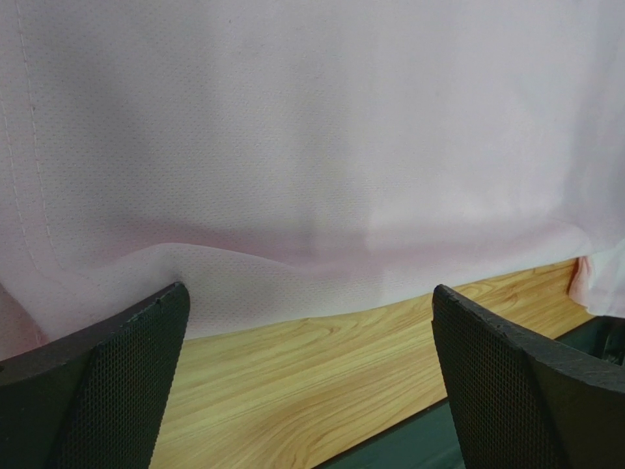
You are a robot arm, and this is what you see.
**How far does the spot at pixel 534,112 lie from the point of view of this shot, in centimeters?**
about 24.4 cm

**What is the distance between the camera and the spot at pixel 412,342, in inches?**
about 9.5 in

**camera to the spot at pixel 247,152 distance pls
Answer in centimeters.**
about 15.3 cm

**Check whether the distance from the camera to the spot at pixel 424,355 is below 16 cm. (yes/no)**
no

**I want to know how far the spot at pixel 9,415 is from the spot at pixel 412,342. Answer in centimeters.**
about 21.1 cm

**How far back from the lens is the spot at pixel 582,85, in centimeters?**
about 26.5 cm

